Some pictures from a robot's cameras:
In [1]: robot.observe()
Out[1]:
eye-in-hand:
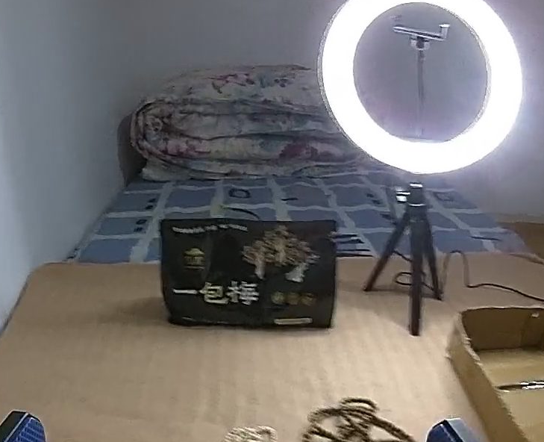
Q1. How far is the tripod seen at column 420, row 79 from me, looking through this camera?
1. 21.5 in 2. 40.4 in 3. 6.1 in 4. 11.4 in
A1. 1.

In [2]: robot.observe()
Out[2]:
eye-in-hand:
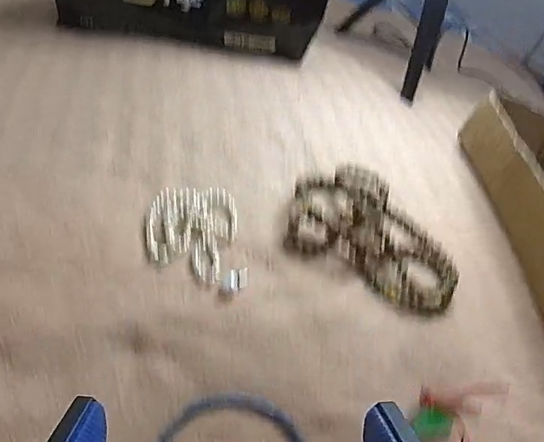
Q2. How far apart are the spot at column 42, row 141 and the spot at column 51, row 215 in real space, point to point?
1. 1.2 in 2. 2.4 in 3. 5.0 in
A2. 2.

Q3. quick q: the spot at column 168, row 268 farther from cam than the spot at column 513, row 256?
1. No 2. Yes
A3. 1.

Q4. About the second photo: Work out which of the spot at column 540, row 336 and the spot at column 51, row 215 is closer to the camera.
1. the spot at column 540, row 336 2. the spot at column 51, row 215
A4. 2.

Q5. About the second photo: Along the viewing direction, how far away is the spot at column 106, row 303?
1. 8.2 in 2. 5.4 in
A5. 1.

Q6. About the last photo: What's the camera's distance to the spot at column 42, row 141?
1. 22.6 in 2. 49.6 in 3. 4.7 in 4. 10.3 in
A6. 4.

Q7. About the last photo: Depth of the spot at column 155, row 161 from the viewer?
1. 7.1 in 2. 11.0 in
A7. 2.

